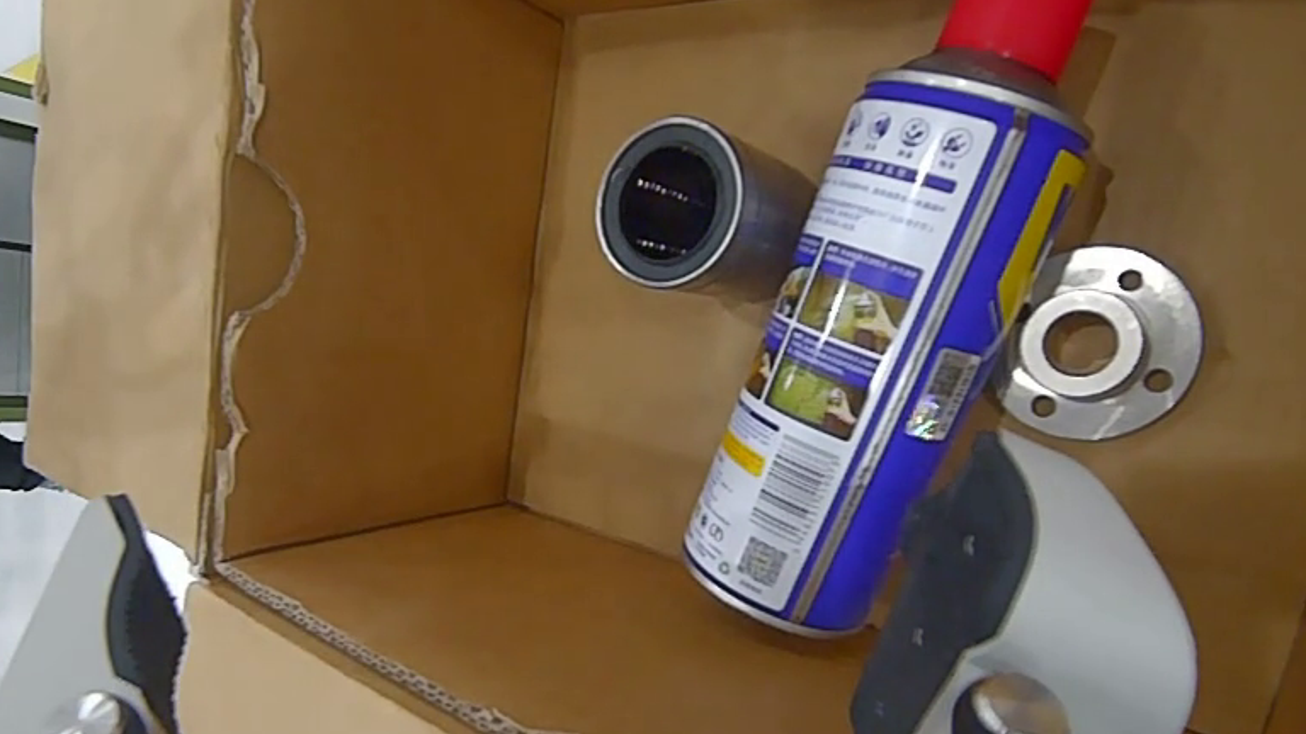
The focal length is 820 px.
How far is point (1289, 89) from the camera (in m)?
0.202
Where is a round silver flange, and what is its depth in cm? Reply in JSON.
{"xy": [1112, 282], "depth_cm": 22.8}
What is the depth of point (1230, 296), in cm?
21.6
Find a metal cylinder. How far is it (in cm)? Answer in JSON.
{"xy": [691, 208], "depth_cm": 26.2}
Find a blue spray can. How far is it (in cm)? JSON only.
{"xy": [954, 170], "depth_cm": 20.2}
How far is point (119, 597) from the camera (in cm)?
9.8
